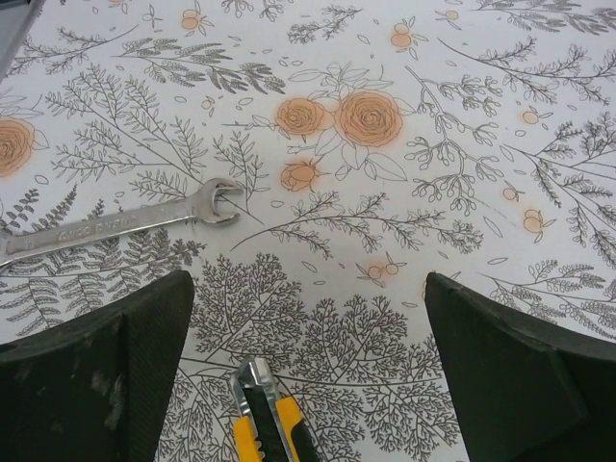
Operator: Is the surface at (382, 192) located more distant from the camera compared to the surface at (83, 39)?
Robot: no
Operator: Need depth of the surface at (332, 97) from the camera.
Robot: 22.9 centimeters
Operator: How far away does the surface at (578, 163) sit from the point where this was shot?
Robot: 21.4 centimeters
